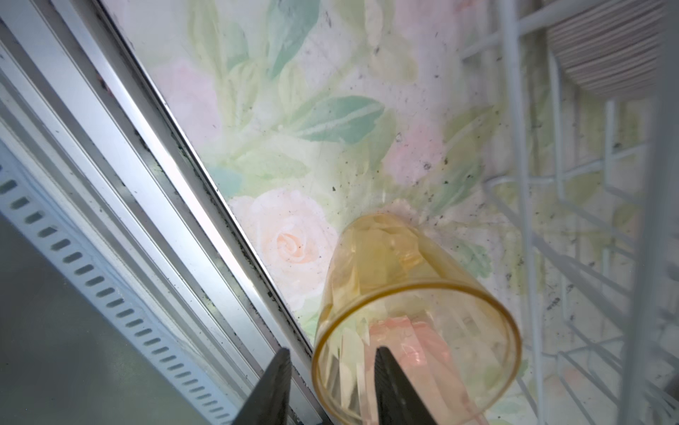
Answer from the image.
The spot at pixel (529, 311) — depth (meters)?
~0.201 meters
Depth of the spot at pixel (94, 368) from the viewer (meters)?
~0.222 meters
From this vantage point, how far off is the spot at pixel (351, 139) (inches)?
~5.8 inches
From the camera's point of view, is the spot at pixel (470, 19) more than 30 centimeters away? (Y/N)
N
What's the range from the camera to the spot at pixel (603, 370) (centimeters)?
~23.0 centimeters
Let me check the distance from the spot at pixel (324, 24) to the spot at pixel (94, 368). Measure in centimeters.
~32.8 centimeters
